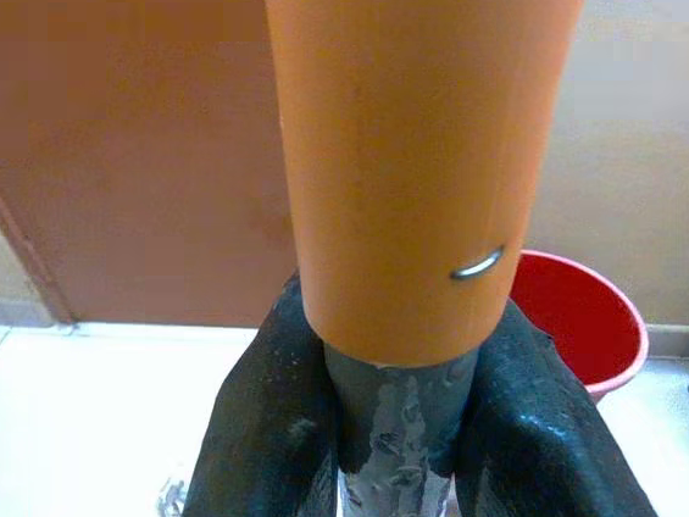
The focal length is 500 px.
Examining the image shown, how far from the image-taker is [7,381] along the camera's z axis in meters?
0.912

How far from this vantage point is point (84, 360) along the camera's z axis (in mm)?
942

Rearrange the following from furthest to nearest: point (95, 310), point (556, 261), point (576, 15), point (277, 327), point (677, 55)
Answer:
point (95, 310), point (556, 261), point (677, 55), point (277, 327), point (576, 15)

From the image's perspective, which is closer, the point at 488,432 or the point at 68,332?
the point at 488,432

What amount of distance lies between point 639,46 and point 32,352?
3.656 ft

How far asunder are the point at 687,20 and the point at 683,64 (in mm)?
54

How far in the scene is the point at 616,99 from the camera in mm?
649

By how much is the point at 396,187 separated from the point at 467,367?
2.4cm

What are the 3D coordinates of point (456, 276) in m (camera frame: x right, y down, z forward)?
(0.013, 0.002, 0.057)

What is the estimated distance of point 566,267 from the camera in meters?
0.748

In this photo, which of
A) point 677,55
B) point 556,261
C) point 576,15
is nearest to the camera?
point 576,15

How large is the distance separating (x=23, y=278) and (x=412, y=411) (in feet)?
3.473

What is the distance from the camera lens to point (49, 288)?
3.042 ft

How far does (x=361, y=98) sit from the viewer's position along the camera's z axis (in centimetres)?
5.0

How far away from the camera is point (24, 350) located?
956mm

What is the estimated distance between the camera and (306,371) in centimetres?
6.4

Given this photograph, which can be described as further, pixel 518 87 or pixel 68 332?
pixel 68 332

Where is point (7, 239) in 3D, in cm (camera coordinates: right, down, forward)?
(-58.9, -3.3, 86.6)

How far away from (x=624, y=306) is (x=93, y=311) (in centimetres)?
92.8

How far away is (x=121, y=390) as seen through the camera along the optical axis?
0.897m

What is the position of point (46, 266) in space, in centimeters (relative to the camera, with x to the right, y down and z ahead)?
(-54.2, 1.5, 90.3)

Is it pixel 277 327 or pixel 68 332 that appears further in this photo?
pixel 68 332

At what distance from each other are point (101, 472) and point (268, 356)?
89.3cm
